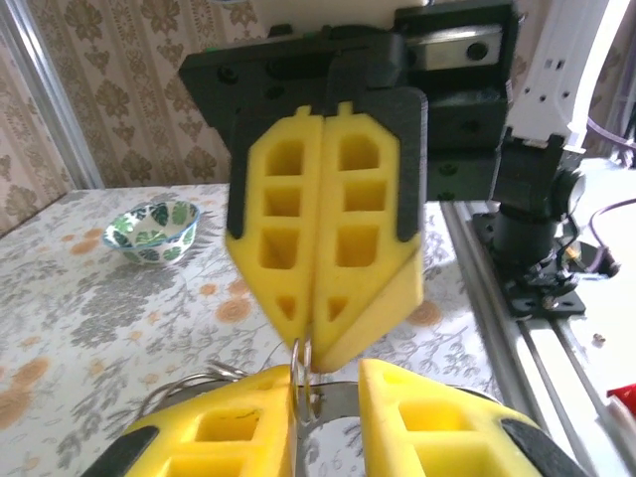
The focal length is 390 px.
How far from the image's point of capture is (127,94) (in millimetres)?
716

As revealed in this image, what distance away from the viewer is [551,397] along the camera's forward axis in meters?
0.31

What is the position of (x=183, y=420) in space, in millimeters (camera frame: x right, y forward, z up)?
(-24, 68, -32)

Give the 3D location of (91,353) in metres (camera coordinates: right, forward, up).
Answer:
(-0.234, 0.391, -0.116)

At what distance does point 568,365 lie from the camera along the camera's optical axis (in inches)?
13.00

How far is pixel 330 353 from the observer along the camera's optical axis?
0.09m

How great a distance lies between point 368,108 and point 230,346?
333mm

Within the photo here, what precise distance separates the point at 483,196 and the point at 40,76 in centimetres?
83.1

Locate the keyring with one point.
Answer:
(302, 374)

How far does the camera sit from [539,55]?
1.154 feet

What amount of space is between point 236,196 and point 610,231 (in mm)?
555

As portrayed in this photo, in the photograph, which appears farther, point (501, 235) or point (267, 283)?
point (501, 235)

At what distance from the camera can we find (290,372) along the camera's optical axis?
8.7 cm

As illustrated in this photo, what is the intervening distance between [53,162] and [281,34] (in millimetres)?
813

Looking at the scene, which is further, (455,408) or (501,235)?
(501,235)

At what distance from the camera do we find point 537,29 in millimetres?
572

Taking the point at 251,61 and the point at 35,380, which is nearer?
the point at 251,61

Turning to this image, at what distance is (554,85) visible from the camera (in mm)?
346
